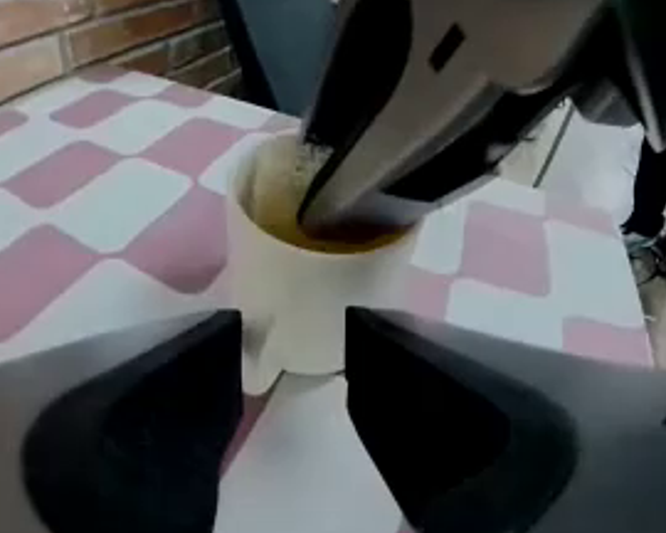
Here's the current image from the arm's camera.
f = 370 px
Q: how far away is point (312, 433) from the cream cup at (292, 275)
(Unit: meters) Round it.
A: ~0.09 meters
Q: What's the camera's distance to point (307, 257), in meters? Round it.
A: ~0.13 meters
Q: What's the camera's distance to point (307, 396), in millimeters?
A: ~193 millimeters
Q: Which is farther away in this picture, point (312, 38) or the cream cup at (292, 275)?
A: point (312, 38)
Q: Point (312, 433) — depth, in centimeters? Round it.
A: ~18 centimeters
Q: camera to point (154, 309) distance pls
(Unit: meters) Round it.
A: ~0.21 meters
